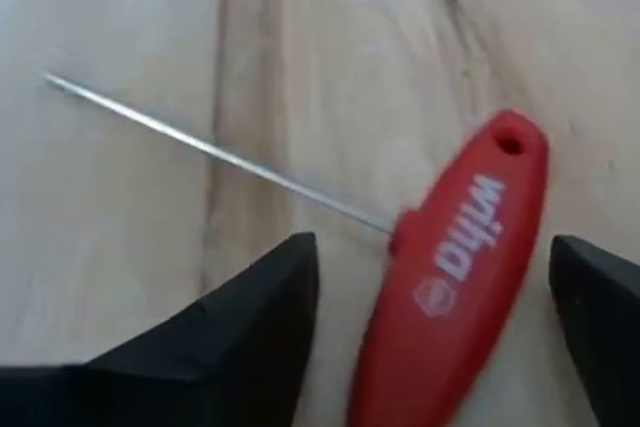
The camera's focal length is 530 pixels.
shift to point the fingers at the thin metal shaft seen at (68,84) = Left by 89 millimetres; up by 30 millimetres
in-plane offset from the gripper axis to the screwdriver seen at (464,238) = Right by 5 millimetres; up by 9 millimetres
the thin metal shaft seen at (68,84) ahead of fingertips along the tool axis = 36 millimetres
